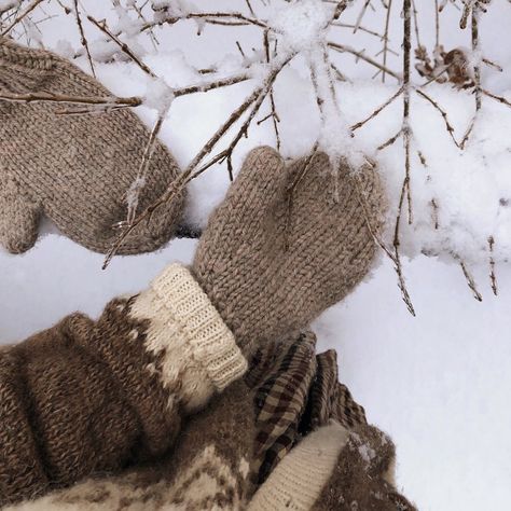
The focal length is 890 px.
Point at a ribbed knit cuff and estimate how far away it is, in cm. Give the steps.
Location: (201, 326)
Edges: (165, 268), (234, 380)
Size in pixels = √((234 − 165)² + (380 − 268)²) = 132 px
True size ≈ 10.7 cm
Distance from the camera = focal length × true size / size in pixels = 890 × 10.7 / 132 = 72.1 cm
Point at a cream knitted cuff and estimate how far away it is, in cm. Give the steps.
Location: (188, 339)
Edges: (160, 275), (211, 394)
Size in pixels = √((211 − 160)² + (394 − 275)²) = 129 px
True size ≈ 10.6 cm
Distance from the camera = focal length × true size / size in pixels = 890 × 10.6 / 129 = 73.1 cm
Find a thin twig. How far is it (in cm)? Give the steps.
Location: (204, 152)
Edges: (102, 266), (292, 55)
Size in pixels = √((292 − 102)² + (266 − 55)²) = 284 px
True size ≈ 19.9 cm
Distance from the camera = focal length × true size / size in pixels = 890 × 19.9 / 284 = 62.4 cm
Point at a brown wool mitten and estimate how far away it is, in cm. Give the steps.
Location: (287, 244)
Edges: (222, 317), (367, 168)
Size in pixels = √((367 − 222)² + (317 − 168)²) = 208 px
True size ≈ 17.8 cm
Distance from the camera = focal length × true size / size in pixels = 890 × 17.8 / 208 = 76.2 cm
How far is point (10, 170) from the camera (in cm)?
78.5
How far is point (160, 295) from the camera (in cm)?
73.3
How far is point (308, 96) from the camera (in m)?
0.809
